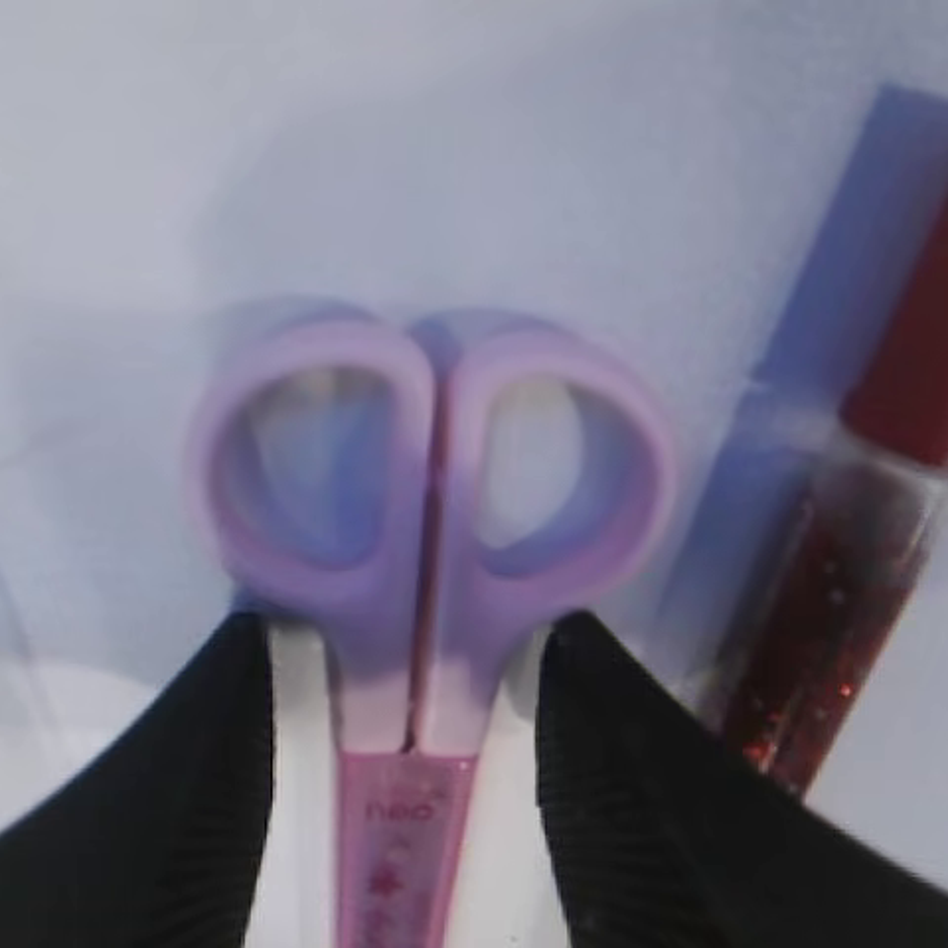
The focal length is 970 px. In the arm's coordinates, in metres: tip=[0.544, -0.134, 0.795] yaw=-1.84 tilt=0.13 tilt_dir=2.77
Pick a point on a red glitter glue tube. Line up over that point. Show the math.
Red glitter glue tube: at (881, 536)
Spot straight below the gripper: (401, 639)
Gap right in the picture ≈ 0.049 m
Gap up in the picture ≈ 0.024 m
Picture right, in the arm's axes = (cos(yaw), sin(yaw)) = (cos(-1.84), sin(-1.84)) = (-0.266, -0.964)
Picture up, in the arm's axes = (-sin(yaw), cos(yaw)) = (0.964, -0.266)
Move = gap right · picture right + gap up · picture up = 0.049 · (-0.266, -0.964) + 0.024 · (0.964, -0.266) = (0.010, -0.054) m
New position = tip + move = (0.544, -0.134) + (0.010, -0.054) = (0.554, -0.188) m
Distance to move = √(0.010² + (-0.054)²) = 0.055 m
Lined up before the move (within 0.02 m)? 0.055 ≥ 0.02, so no
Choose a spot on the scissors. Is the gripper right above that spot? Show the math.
Scissors: at (417, 496)
Spot straight below the gripper: (401, 639)
Gap right in the picture ≈ 0.002 m
Gap up in the picture ≈ 0.024 m
Picture right, in the arm's axes = (cos(yaw), sin(yaw)) = (cos(-1.84), sin(-1.84)) = (-0.266, -0.964)
Picture up, in the arm's axes = (-sin(yaw), cos(yaw)) = (0.964, -0.266)
Move = gap right · picture right + gap up · picture up = 0.002 · (-0.266, -0.964) + 0.024 · (0.964, -0.266) = (0.023, -0.008) m
New position = tip + move = (0.544, -0.134) + (0.023, -0.008) = (0.567, -0.142) m
Distance to move = √(0.023² + (-0.008)²) = 0.024 m
Lined up (within 0.02 m)? 0.024 ≥ 0.02, so no
